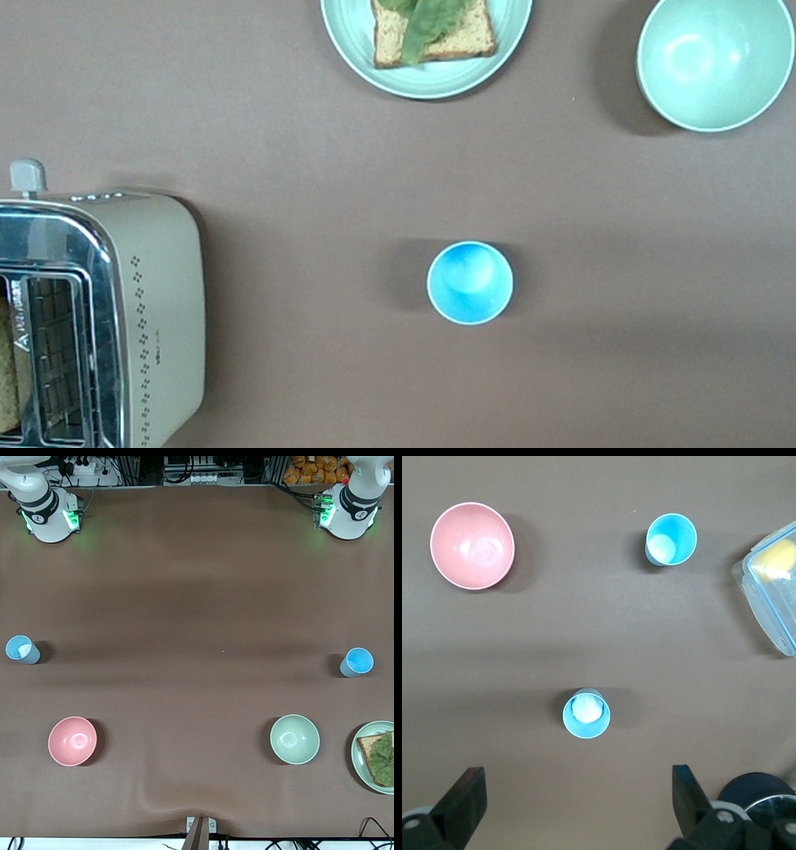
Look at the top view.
Does the lone blue cup near (467, 283) fit in 100 mm of space side to side?
=> yes
Distance between the plate near (511, 0) and the green bowl near (715, 53) please
Report lengths in millimeters. Just the number.
=> 198
What is the depth value of the lone blue cup near (467, 283), in millimeters? Just the number.
=> 597
